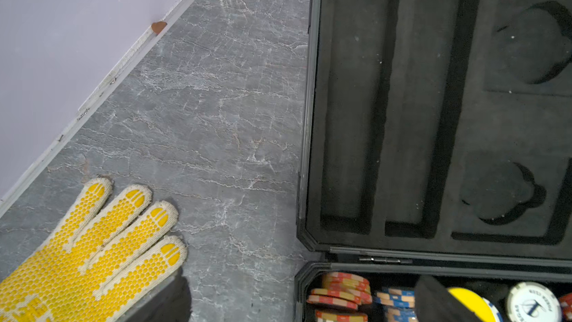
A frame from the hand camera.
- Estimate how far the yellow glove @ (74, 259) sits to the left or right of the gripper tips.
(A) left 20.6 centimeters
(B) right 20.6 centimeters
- (A)
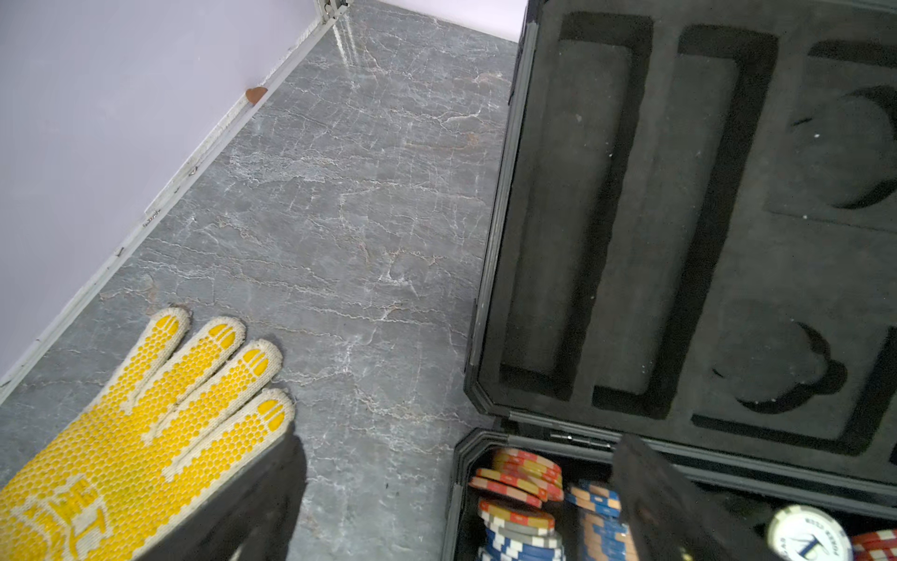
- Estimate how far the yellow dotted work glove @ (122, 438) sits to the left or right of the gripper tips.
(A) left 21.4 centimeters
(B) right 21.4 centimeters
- (A)
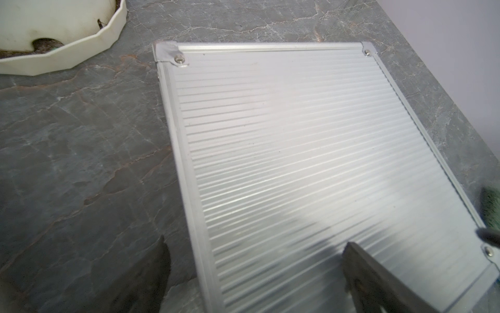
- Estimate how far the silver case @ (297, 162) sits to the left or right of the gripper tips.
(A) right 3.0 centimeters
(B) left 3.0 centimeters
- (A)
